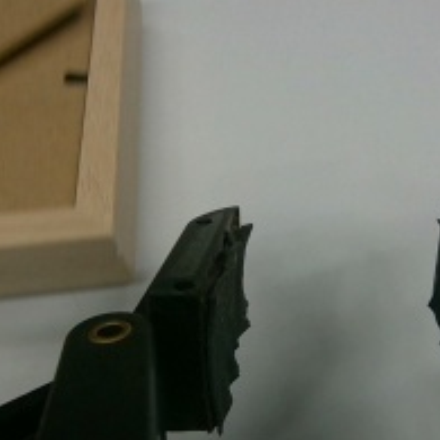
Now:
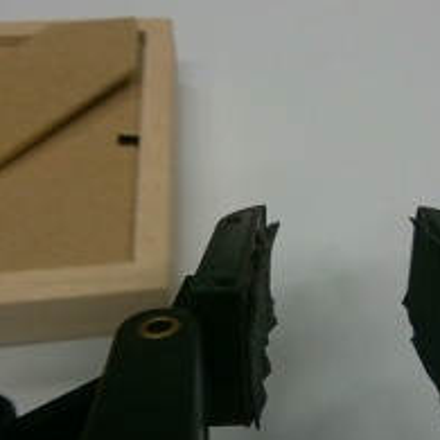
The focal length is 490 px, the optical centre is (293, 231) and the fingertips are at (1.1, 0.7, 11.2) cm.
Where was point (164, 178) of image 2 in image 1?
[114, 117]
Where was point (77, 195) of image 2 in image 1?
[17, 137]
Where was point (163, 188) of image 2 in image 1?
[112, 128]
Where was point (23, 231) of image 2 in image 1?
out of view
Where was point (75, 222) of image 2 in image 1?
[13, 166]
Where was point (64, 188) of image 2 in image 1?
[2, 130]
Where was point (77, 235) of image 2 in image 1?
[15, 180]
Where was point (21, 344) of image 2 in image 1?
out of view
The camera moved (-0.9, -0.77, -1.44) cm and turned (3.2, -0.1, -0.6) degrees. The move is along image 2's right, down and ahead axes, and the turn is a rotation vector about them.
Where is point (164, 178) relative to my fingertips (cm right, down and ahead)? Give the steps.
In image 1: (114, 117)
Lens distortion: small
Corrected for the turn = (114, 117) rotated by (-3.2, 0.1, 0.6) degrees = (118, 144)
Disparity in x = 118 - 164 = -46 px
Pixels from centre = 118 - 293 = -175 px
Depth = (focal length * move right - pixels from centre * move ahead) / disparity = (490 * (-0.9) - (-175) * (-1.44)) / (-46) = (-441 - 252) / (-46) = -693 / (-46) = 15.1 cm
Right of the camera = (x - centre x) * depth / focal length = (164 - 293) * 15.1 / 490 = -4.0 cm
Down from the camera = (y - centre y) * depth / focal length = (178 - 231) * 15.1 / 490 = -1.6 cm
Offset = (right, down, depth) - fingertips = (-4.0, -1.6, 15.1) - (1.1, 0.7, 11.2) = (-5.1, -2.3, 3.9) cm
Between the fingers? no
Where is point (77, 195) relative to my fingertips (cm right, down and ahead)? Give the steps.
In image 1: (17, 137)
Lens distortion: small
Corrected for the turn = (17, 137) rotated by (-3.2, 0.1, 0.6) degrees = (22, 162)
Disparity in x = 22 - 77 = -55 px
Pixels from centre = 22 - 293 = -271 px
Depth = (focal length * move right - pixels from centre * move ahead) / disparity = (490 * (-0.9) - (-271) * (-1.44)) / (-55) = (-441 - 390.24) / (-55) = -831.24 / (-55) = 15.1 cm
Right of the camera = (x - centre x) * depth / focal length = (77 - 293) * 15.1 / 490 = -6.7 cm
Down from the camera = (y - centre y) * depth / focal length = (195 - 231) * 15.1 / 490 = -1.1 cm
Offset = (right, down, depth) - fingertips = (-6.7, -1.1, 15.1) - (1.1, 0.7, 11.2) = (-7.8, -1.8, 3.9) cm
Between the fingers? no
